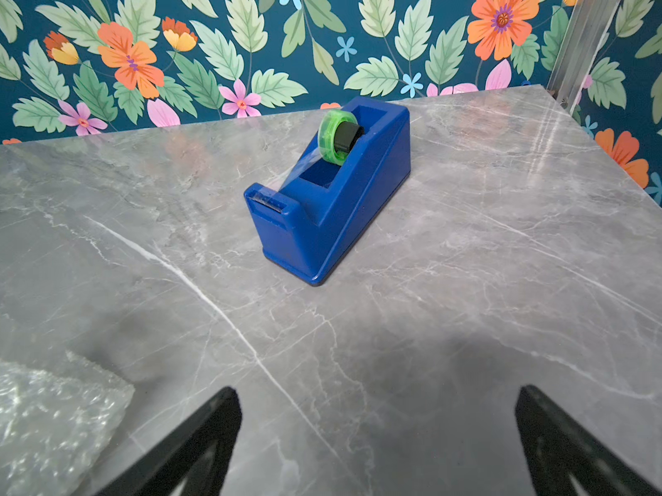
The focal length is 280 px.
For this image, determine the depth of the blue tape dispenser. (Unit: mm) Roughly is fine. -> 200
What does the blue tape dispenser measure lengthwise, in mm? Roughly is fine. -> 158
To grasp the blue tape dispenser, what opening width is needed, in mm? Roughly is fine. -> 77
